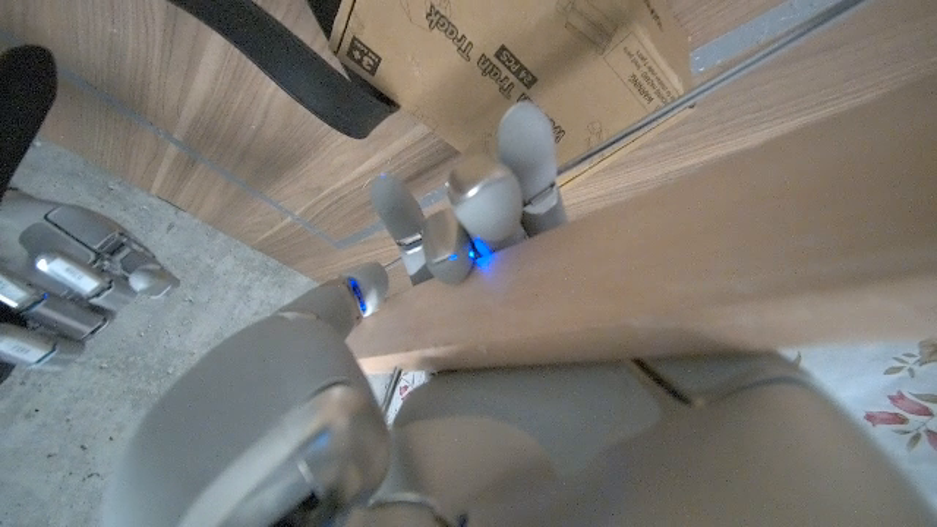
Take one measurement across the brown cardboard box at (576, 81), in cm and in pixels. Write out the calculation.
Real size ≈ 20.9 cm
Edges: (372, 81), (688, 81)
Size in pixels = 688 − 372 = 316 px
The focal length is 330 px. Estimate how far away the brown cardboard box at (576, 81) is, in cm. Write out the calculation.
Depth = focal length × real size / size in pixels = 330 × 20.9 / 316 = 21.8 cm
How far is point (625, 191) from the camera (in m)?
0.366
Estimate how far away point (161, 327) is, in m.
0.584
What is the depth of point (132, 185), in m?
0.585
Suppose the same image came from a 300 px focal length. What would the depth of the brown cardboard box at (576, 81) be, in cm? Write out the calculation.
Depth = focal length × real size / size in pixels = 300 × 20.9 / 316 = 19.8 cm
